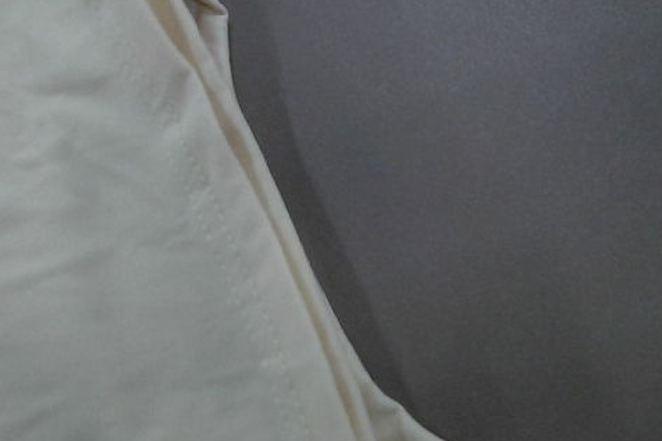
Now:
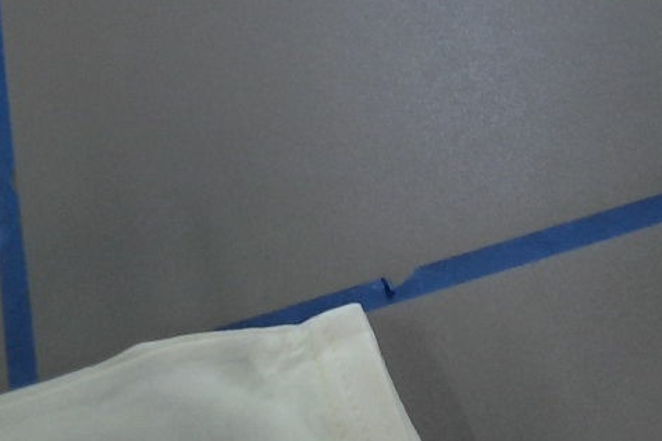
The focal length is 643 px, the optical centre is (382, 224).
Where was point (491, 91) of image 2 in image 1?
out of view
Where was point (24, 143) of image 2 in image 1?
out of view
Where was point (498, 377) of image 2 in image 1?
out of view
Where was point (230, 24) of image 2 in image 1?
out of view
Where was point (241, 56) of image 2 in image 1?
out of view
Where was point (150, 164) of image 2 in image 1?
out of view
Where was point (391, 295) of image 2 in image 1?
out of view
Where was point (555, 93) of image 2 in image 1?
out of view
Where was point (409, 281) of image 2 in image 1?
out of view
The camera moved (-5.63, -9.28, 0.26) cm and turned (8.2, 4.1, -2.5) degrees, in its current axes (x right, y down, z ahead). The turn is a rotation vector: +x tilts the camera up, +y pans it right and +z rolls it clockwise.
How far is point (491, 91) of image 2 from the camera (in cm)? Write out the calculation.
Same point in image 1: out of view, so can't triangulate
Depth ≈ 24.8 cm
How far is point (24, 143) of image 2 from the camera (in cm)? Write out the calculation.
Same point in image 1: out of view, so can't triangulate
Depth ≈ 25.2 cm
